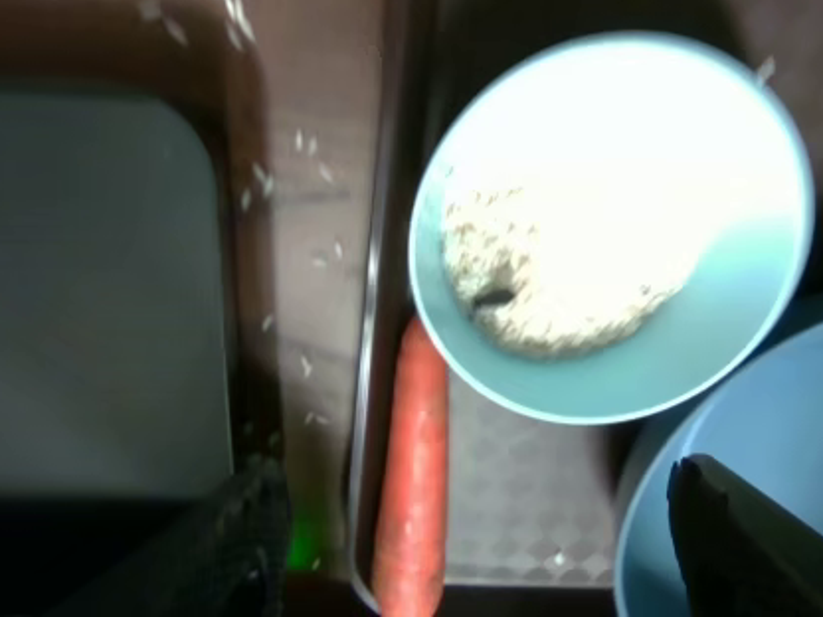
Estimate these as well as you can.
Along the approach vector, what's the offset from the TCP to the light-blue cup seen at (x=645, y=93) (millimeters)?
Approx. 127 mm.
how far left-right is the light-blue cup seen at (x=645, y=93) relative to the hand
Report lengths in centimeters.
5.0 cm to the right or so.
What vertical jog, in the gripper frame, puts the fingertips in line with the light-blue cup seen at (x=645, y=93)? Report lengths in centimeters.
You'd move 3.2 cm up.
